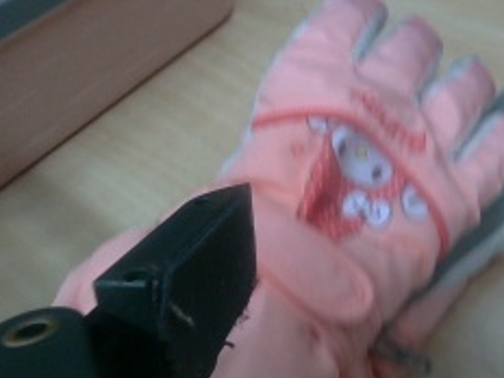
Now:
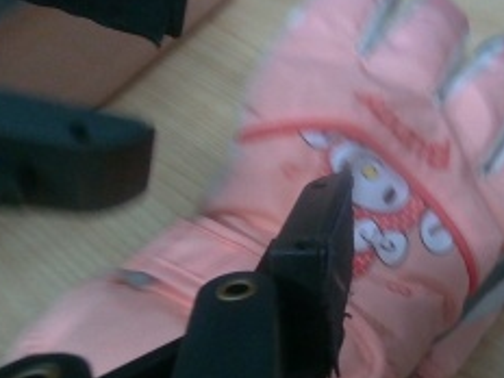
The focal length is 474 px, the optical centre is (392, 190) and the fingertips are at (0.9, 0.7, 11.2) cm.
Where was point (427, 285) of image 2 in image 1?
[407, 243]
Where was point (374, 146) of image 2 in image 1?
[366, 133]
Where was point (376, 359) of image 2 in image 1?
[367, 294]
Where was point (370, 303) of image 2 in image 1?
[362, 254]
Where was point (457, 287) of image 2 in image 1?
[430, 247]
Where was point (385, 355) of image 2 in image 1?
[374, 293]
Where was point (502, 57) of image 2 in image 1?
[470, 72]
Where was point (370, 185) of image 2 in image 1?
[361, 164]
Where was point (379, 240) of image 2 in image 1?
[368, 207]
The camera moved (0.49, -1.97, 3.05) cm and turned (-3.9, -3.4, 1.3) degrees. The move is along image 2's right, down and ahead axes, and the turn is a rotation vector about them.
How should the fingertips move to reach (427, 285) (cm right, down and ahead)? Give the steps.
In image 1: (407, 243)
Lens distortion: small
With the camera's turn undone = (407, 243) rotated by (3.9, 3.4, -1.3) degrees = (436, 210)
Parallax in y = 210 - 285 = -75 px
Pixels from centre = 210 - 190 = 20 px
Depth = (focal length * move down - pixels from centre * move ahead) / parallax = (474 * (-1.97) - 20 * 3.05) / (-75) = (-933.78 - 61) / (-75) = -994.78 / (-75) = 13.3 cm
Right of the camera = (x - centre x) * depth / focal length = (427 - 392) * 13.3 / 474 = 1.0 cm
Down from the camera = (y - centre y) * depth / focal length = (285 - 190) * 13.3 / 474 = 2.7 cm
From the fingertips = (right, down, depth) - fingertips = (1.0, 2.7, 13.3) - (0.9, 0.7, 11.2) = (0.1, 2.0, 2.1) cm
Between the fingers? no
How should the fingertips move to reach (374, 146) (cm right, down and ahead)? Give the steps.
In image 1: (366, 133)
Lens distortion: small
With the camera's turn undone = (366, 133) rotated by (3.9, 3.4, -1.3) degrees = (392, 100)
Parallax in y = 100 - 146 = -46 px
Pixels from centre = 100 - 190 = -90 px
Depth = (focal length * move down - pixels from centre * move ahead) / parallax = (474 * (-1.97) - (-90) * 3.05) / (-46) = (-933.78 - (-274.5)) / (-46) = -659.28 / (-46) = 14.3 cm
Right of the camera = (x - centre x) * depth / focal length = (374 - 392) * 14.3 / 474 = -0.5 cm
Down from the camera = (y - centre y) * depth / focal length = (146 - 190) * 14.3 / 474 = -1.3 cm
From the fingertips = (right, down, depth) - fingertips = (-0.5, -1.3, 14.3) - (0.9, 0.7, 11.2) = (-1.4, -2.0, 3.1) cm
Between the fingers? no
